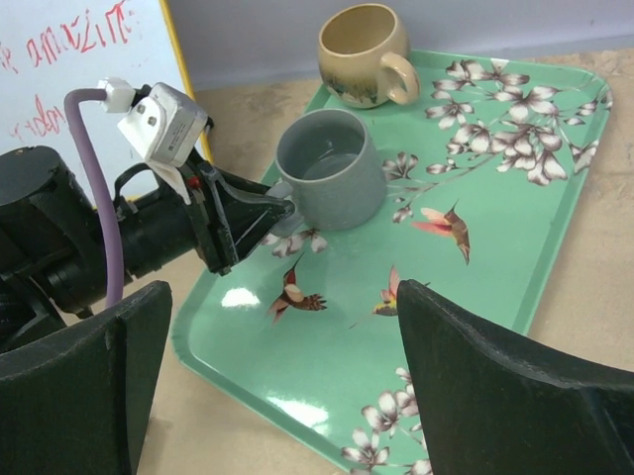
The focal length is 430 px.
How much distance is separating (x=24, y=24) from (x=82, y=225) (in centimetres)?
36.3

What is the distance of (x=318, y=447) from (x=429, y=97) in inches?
15.44

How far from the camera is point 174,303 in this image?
0.47 metres

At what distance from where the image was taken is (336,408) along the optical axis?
1.229ft

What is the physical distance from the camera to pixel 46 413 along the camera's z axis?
0.07 meters

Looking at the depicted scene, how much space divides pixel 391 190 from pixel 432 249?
8.2cm

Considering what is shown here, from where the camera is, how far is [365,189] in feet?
1.38

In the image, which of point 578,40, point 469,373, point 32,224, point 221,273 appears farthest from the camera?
point 578,40

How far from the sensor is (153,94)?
26.8 cm

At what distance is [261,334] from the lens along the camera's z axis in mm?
425

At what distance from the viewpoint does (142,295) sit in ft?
0.40

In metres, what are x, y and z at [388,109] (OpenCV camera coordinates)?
(0.084, -0.151, 0.515)

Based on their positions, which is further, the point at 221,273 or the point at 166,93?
the point at 221,273

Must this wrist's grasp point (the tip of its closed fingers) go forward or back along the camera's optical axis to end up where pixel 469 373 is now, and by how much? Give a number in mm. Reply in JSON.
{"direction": "back", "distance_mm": 56}

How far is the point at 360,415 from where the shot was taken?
0.37 metres

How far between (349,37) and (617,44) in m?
0.29

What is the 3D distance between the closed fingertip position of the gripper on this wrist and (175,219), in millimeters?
197

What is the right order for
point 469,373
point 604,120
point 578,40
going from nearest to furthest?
1. point 469,373
2. point 604,120
3. point 578,40

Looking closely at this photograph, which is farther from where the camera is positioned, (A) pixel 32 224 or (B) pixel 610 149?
(B) pixel 610 149

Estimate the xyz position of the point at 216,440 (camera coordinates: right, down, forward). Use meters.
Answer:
(-0.094, 0.190, 0.392)

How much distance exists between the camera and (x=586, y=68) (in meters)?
0.48

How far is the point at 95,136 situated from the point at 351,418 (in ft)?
1.41

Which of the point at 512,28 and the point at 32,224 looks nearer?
the point at 32,224

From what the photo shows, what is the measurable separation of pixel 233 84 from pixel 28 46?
10.18 inches

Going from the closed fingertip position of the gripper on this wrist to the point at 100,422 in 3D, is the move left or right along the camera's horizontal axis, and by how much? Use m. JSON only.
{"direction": "left", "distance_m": 0.036}

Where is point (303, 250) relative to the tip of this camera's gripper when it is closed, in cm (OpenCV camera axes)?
(-0.3, -0.3, 30.8)

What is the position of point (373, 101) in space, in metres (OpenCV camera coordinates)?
(0.063, -0.154, 0.494)
